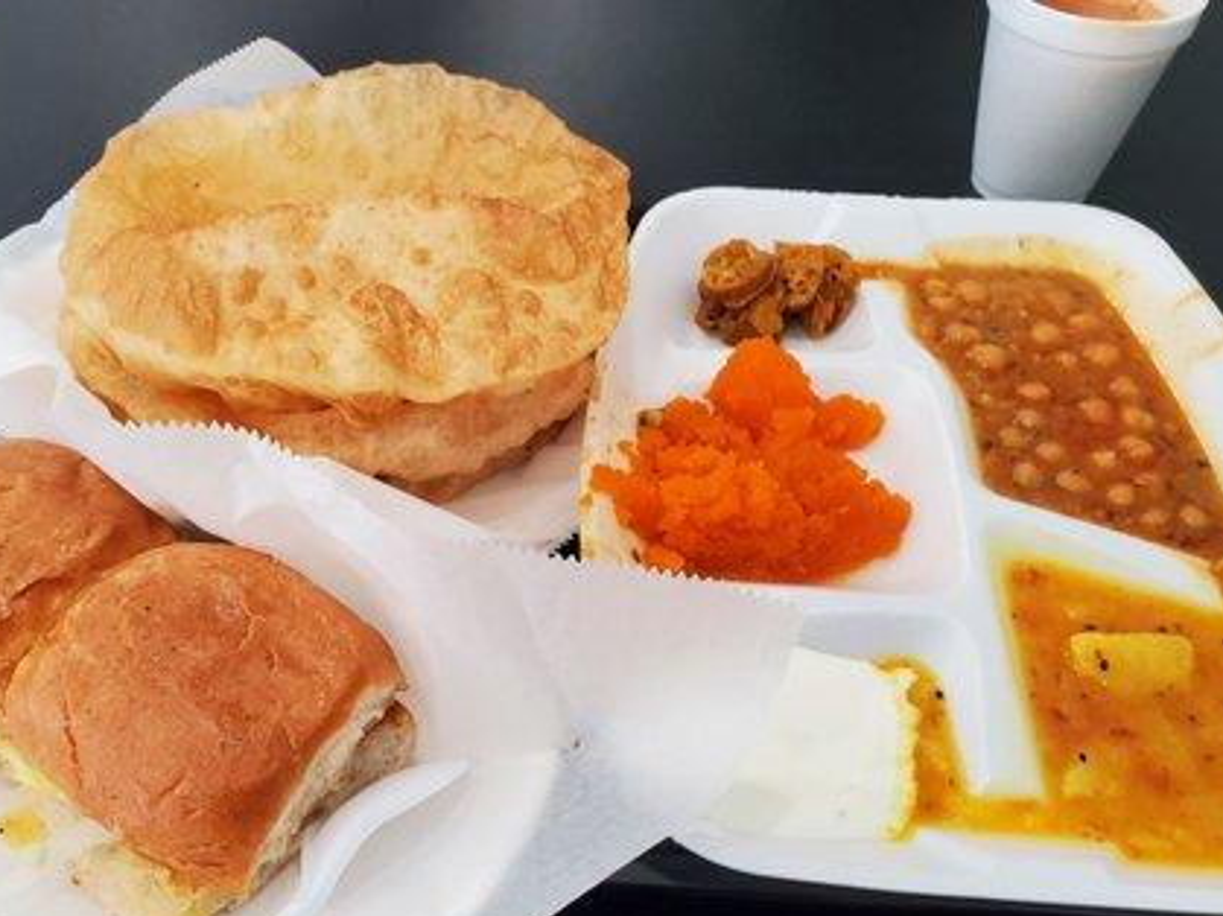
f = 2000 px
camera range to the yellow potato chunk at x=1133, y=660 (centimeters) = 53.9
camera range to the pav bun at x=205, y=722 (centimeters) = 45.5
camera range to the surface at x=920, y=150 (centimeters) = 74.9
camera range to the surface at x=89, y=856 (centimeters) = 46.9
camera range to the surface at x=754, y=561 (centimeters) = 55.1
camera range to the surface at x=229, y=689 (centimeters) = 45.9
